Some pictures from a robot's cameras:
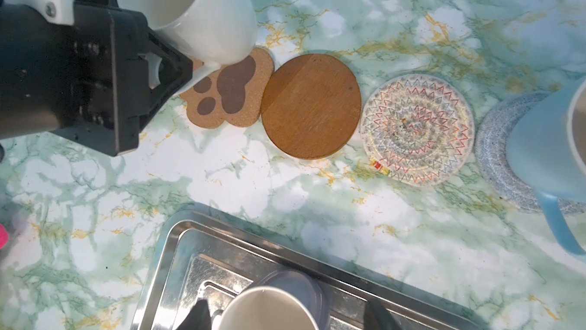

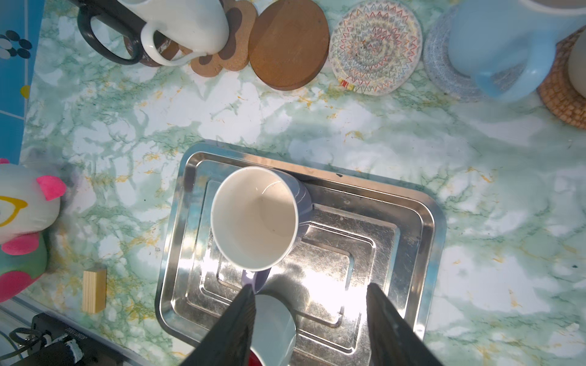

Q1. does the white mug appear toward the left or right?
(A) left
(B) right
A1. A

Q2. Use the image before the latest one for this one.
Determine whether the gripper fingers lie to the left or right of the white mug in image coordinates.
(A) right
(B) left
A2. A

